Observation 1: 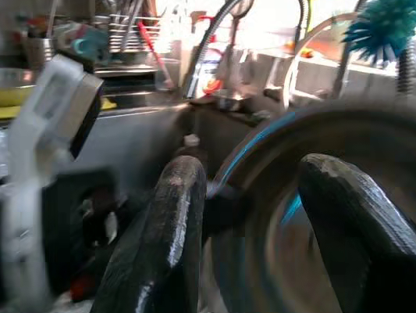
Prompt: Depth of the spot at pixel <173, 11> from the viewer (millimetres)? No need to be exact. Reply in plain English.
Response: It's roughly 805 mm from the lens.

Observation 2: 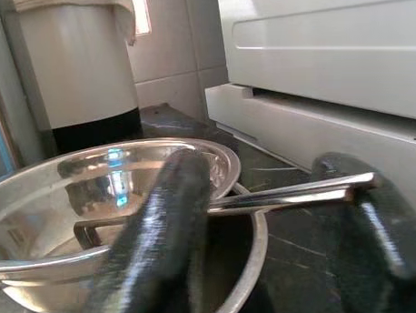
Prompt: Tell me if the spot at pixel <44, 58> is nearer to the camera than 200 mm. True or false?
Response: False

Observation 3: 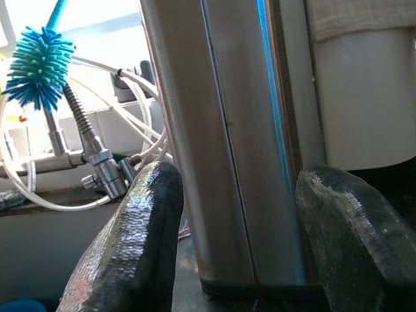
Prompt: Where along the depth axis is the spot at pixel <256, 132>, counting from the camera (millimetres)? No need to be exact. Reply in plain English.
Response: That's 213 mm.

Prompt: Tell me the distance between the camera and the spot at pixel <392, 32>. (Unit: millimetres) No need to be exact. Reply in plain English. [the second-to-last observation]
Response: Roughly 244 mm.

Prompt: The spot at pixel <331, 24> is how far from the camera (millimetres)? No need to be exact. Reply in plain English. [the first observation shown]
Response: Approximately 470 mm.

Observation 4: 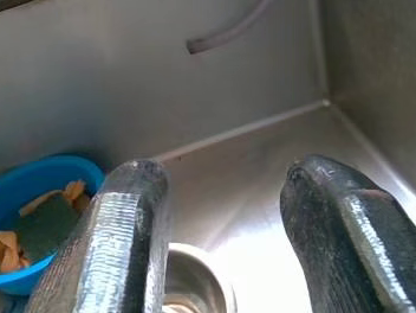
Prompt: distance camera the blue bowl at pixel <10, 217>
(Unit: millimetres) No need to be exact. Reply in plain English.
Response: Around 492 mm.

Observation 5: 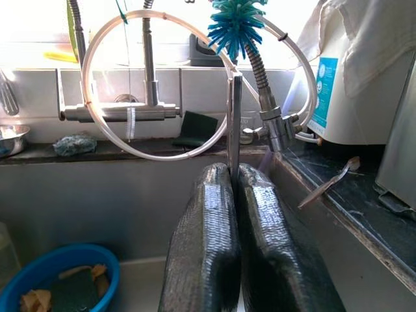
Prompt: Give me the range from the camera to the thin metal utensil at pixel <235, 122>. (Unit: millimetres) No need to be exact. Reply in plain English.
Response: Roughly 86 mm.

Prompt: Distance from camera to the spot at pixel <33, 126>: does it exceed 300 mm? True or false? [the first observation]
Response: False

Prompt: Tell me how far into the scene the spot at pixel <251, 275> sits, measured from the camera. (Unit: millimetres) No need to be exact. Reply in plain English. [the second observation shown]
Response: Somewhere near 142 mm.

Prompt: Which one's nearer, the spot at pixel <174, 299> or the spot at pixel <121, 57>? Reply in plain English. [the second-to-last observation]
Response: the spot at pixel <174, 299>

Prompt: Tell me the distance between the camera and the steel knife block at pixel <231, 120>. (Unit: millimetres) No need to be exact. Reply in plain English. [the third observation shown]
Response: Depth: 213 mm.

